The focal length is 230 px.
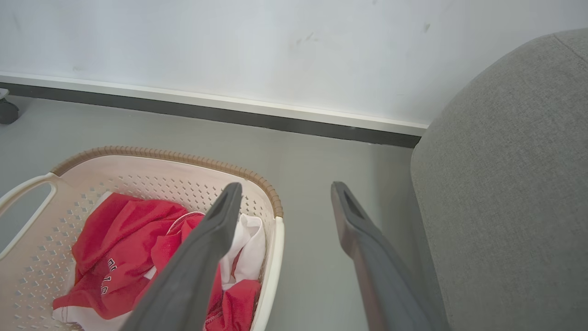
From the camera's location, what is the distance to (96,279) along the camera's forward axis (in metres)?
0.274

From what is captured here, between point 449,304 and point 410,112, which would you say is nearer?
point 449,304

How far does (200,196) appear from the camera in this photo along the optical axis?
1.058 feet

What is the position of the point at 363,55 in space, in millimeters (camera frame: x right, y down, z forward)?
(108, -200, 353)

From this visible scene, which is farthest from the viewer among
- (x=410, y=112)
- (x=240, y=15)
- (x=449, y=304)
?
(x=410, y=112)

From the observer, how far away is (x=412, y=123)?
43.5cm

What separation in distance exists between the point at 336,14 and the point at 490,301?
1.269 feet

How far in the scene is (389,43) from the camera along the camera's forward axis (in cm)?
33.4

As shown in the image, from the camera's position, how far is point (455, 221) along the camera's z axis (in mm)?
258

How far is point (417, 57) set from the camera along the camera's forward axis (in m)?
0.344

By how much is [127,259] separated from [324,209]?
29.4 cm

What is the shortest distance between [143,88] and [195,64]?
14.1 centimetres

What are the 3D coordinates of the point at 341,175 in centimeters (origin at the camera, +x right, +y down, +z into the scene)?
(9.1, -1.3, 44.3)

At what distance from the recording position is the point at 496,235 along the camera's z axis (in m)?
0.203

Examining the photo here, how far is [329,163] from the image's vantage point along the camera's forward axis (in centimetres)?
45.7

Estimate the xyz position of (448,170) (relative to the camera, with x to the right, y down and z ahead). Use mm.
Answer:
(196, -15, 286)

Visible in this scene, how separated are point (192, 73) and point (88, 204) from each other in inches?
11.03

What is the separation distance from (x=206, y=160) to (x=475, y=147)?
31.2cm

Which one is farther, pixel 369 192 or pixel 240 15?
pixel 369 192

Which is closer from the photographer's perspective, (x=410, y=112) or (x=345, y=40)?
(x=345, y=40)

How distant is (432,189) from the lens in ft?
1.014

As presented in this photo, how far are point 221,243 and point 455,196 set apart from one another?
11.22 inches

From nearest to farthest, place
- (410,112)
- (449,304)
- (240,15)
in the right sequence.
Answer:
(449,304), (240,15), (410,112)
